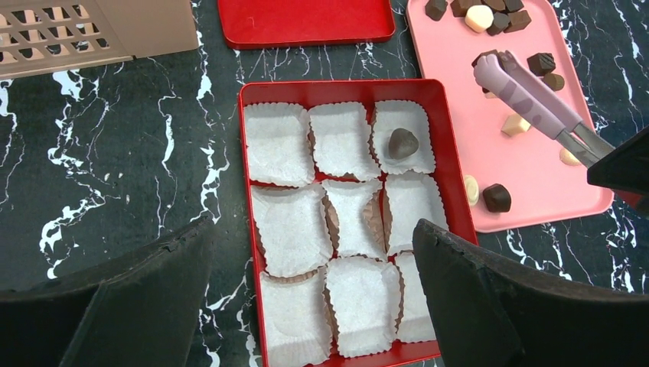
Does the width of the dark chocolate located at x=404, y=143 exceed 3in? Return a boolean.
False

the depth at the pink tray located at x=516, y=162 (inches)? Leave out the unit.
15.5

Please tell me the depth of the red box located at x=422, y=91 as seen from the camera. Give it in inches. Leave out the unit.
13.4

